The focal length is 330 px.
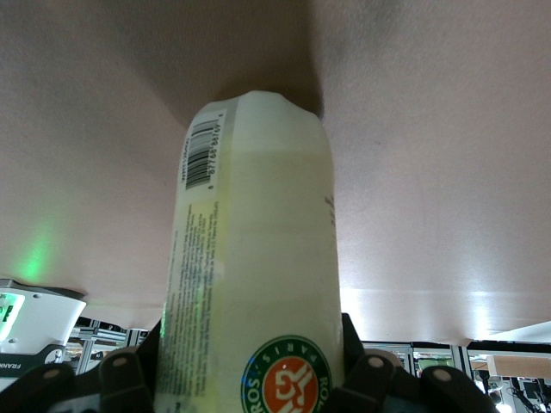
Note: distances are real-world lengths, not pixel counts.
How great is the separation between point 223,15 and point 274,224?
0.267ft

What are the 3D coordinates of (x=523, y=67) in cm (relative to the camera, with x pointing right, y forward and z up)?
(10.3, 13.9, 6.0)

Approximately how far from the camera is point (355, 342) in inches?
4.95

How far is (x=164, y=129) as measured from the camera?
0.19 m

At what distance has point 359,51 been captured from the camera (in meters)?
0.14

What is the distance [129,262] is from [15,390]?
0.35 meters

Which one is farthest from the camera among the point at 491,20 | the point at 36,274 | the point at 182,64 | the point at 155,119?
the point at 36,274

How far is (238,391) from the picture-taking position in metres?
0.10

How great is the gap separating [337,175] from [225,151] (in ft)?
0.37

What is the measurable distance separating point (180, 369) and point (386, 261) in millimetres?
312

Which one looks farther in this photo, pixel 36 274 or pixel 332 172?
pixel 36 274

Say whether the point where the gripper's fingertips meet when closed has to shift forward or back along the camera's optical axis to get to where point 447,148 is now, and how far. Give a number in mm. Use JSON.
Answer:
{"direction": "forward", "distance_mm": 25}

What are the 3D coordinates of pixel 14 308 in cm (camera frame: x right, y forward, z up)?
(-46.8, 58.7, -17.5)

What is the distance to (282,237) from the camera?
115mm

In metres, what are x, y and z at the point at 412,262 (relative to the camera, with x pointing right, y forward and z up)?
(0.152, 0.376, -0.060)

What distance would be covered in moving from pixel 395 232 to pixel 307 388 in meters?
0.22

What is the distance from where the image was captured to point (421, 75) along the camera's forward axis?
145mm

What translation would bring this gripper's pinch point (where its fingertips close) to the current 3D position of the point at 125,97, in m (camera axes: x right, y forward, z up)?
(-0.066, 0.001, 0.118)

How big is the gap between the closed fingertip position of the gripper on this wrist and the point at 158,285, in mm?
428

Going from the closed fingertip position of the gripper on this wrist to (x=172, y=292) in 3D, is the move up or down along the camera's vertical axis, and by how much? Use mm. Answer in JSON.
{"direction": "up", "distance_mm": 33}

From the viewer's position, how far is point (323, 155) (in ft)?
0.45

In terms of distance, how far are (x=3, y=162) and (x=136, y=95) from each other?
5.32 inches

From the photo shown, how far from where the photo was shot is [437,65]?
0.459 feet

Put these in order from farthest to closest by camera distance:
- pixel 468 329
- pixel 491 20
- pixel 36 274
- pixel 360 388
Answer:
pixel 468 329 > pixel 36 274 > pixel 491 20 > pixel 360 388

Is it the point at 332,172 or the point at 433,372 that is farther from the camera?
the point at 332,172

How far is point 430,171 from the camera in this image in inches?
8.33
